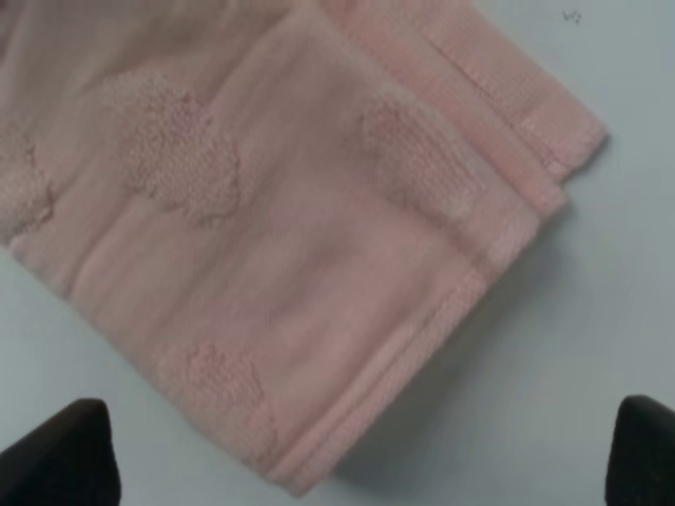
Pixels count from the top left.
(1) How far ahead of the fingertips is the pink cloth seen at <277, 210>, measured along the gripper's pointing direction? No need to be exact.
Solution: 0.07m
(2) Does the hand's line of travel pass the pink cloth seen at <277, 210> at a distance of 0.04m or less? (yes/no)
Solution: yes
